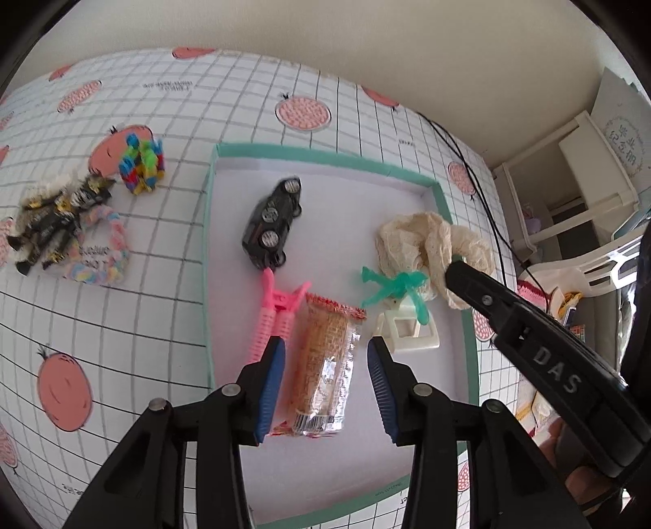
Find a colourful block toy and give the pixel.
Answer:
(142, 162)

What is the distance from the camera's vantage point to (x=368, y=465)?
0.563 ft

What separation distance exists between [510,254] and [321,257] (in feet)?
1.159

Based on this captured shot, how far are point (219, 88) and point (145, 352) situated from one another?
0.276 metres

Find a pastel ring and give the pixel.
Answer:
(101, 260)

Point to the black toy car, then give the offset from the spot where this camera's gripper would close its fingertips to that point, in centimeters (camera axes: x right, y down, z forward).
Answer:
(272,224), offset (-3.3, -7.1, 2.6)

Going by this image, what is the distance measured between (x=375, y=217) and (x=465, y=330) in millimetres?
145

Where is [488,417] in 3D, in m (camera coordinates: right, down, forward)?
(0.053, 0.044, 0.059)

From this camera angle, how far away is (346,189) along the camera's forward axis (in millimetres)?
224

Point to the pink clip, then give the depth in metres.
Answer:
(276,313), 0.156 metres

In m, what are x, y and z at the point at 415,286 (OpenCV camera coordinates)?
(0.069, 0.005, 0.182)

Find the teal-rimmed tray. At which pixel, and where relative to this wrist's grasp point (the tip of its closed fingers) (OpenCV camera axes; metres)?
[469,366], offset (0.148, 0.053, 0.083)

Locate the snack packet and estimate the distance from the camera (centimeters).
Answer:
[323,368], 14.8 centimeters

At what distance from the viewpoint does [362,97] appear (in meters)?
0.284

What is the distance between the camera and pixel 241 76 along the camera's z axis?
8.58 inches

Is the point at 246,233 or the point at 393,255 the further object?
the point at 393,255

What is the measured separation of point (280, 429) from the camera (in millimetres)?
139

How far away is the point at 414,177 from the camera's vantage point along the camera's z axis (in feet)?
0.780

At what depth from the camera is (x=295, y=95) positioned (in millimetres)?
239

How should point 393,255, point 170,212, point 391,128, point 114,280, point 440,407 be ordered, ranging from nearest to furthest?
point 440,407 → point 114,280 → point 170,212 → point 393,255 → point 391,128

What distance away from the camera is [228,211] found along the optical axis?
0.178m

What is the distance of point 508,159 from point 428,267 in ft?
1.629

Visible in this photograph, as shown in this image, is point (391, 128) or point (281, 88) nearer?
point (281, 88)
